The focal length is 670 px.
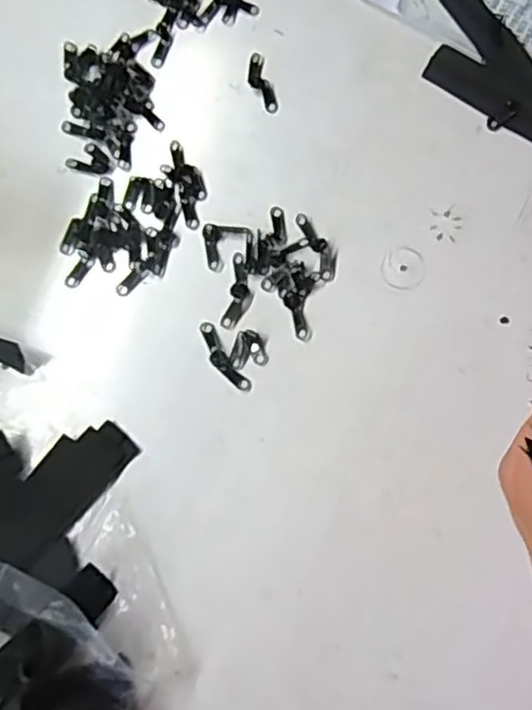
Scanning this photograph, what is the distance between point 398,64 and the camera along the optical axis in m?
0.40

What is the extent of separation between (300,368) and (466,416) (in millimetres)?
97

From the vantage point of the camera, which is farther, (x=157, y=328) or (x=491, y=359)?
(x=157, y=328)

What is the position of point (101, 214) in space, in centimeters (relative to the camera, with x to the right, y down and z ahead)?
(-9.2, -8.7, 42.6)

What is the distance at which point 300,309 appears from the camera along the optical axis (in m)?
0.39

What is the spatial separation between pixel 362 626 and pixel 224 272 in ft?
0.68

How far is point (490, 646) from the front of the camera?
0.34 metres

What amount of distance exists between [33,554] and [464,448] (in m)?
0.23

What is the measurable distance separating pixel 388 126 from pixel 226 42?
0.12 meters

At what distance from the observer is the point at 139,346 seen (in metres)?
0.41

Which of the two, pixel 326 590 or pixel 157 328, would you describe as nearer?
pixel 326 590

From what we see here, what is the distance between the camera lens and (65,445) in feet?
1.33

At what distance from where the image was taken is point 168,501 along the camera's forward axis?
0.39 meters

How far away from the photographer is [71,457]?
1.323 ft

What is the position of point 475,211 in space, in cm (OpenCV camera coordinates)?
(12.8, -8.8, 37.9)

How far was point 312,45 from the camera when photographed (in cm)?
41.9

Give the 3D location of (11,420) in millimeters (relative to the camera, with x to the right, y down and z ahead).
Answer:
(-132, 32, 415)

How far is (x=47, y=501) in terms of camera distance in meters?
0.40

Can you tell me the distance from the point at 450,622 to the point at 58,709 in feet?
0.62

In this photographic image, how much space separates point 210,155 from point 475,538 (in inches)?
10.71
